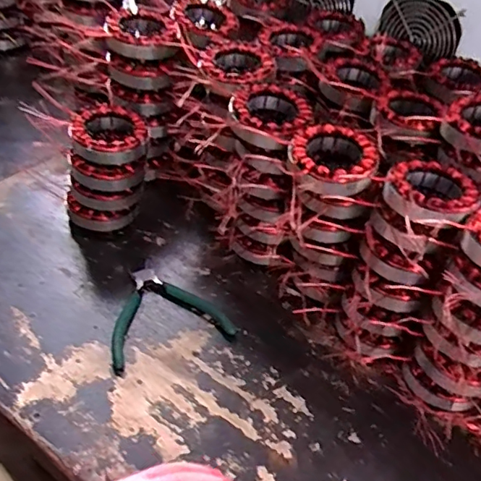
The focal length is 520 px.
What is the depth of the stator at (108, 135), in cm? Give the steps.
Edge pixels: (69, 135), (148, 135)
Real span ~ 9.3 cm
Span in the image = 148 - 69 = 79 px
Distance from the camera = focal length * real span / span in the image = 520 * 9.3 / 79 = 61.2 cm
